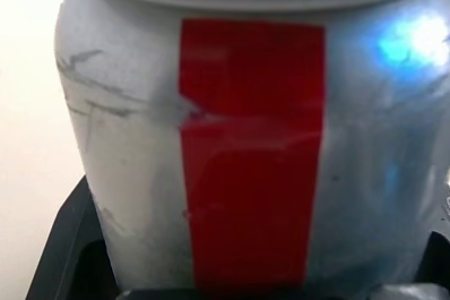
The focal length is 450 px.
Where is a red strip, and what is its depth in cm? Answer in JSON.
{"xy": [253, 76], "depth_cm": 5.4}
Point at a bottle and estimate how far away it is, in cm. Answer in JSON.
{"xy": [271, 31], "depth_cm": 5.3}
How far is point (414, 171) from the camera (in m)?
0.062
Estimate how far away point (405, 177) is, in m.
0.062
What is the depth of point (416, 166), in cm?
6.2
